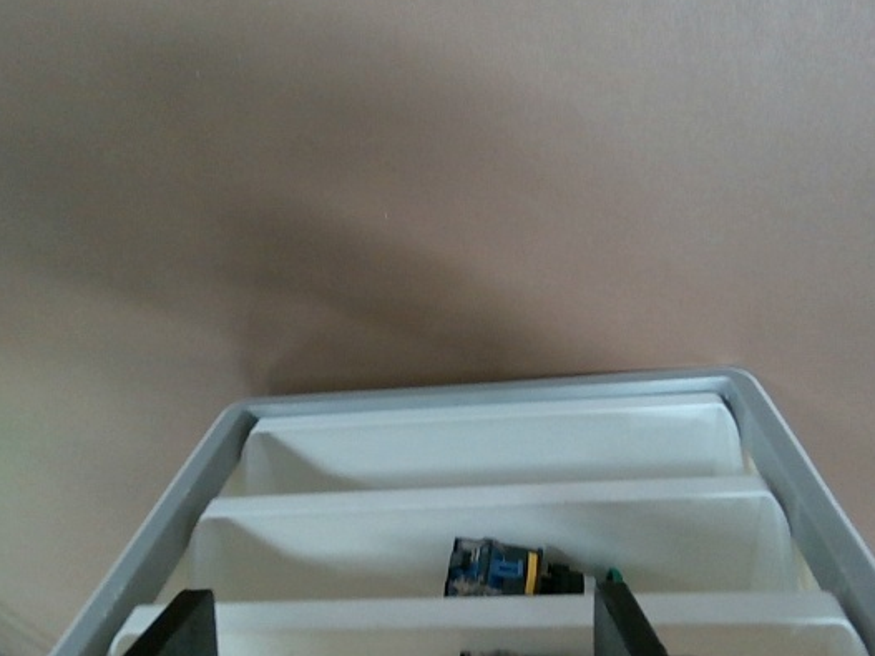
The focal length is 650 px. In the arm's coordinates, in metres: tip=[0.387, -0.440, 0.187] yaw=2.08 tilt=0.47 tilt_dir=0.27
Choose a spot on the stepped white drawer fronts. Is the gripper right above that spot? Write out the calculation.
Stepped white drawer fronts: at (495, 525)
Where the gripper would land: (472, 288)
Offset right in the picture: about 0.018 m
Offset up in the picture: about -0.072 m
Picture right, in the arm's axes = (cos(yaw), sin(yaw)) = (cos(2.08), sin(2.08)) = (-0.487, 0.873)
Picture up, in the arm's axes = (-sin(yaw), cos(yaw)) = (-0.873, -0.487)
Move = offset right * picture right + offset up * picture up = 0.018 * (-0.487, 0.873) + (-0.072) * (-0.873, -0.487) = (0.054, 0.051) m
Goal = tip + move = (0.387, -0.440) + (0.054, 0.051) = (0.441, -0.389) m
Length of the move = sqrt(0.054^2 + 0.051^2) = 0.074 m
Lined up (within 0.02 m)? 0.074 >= 0.02, so no
